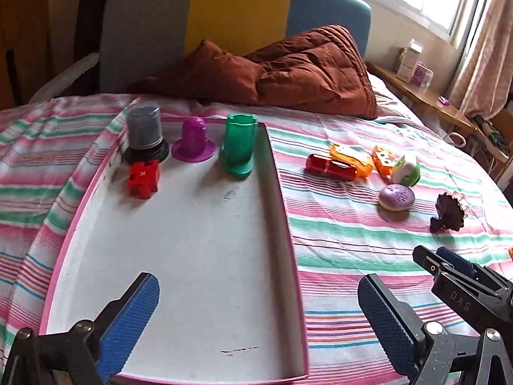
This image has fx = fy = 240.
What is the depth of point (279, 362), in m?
0.152
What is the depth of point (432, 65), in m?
1.114
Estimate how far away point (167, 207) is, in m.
0.235
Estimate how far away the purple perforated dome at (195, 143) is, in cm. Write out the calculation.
Real size ≈ 5.2 cm
Edge pixels: (187, 162), (205, 123)
Size in pixels = √((205 − 187)² + (162 − 123)²) = 43 px
Depth = focal length × real size ÷ size in pixels = 240 × 5.2 ÷ 43 = 29.0 cm
